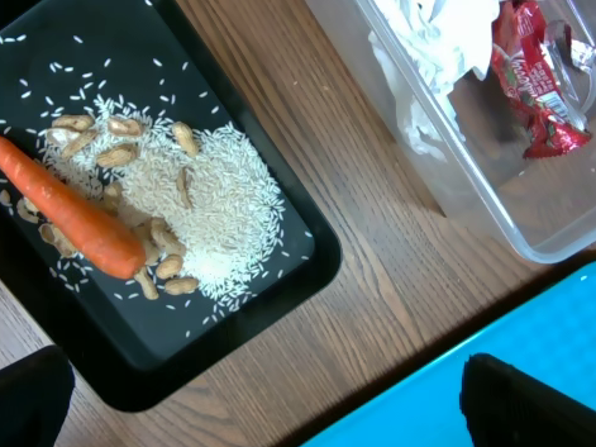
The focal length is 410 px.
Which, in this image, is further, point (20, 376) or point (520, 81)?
point (520, 81)

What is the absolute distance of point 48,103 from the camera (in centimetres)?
26.6

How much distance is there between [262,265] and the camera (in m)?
0.300

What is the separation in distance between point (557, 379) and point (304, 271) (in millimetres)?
231

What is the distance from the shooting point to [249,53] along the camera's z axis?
0.284 m

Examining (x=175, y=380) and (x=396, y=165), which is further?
(x=396, y=165)

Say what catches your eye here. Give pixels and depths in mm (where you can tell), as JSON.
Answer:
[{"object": "carrot", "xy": [66, 204], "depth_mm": 254}, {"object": "clear bin", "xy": [571, 210]}, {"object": "red wrapper", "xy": [533, 89], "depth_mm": 260}]

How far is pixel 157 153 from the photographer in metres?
0.278

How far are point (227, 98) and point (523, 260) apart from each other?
0.257m

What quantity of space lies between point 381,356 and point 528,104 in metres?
0.204

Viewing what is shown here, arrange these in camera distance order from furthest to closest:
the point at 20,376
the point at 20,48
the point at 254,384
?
1. the point at 254,384
2. the point at 20,48
3. the point at 20,376

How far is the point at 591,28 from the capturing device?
312 mm

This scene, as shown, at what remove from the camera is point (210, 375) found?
311 mm

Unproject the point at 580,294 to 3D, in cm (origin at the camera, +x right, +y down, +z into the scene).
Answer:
(22.3, 5.6, 34.0)

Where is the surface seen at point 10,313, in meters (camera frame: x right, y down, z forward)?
(-0.210, 0.066, 0.284)

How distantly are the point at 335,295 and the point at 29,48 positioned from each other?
27.5cm

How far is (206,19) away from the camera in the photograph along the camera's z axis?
0.277 meters

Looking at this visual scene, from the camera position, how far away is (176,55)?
0.274 meters
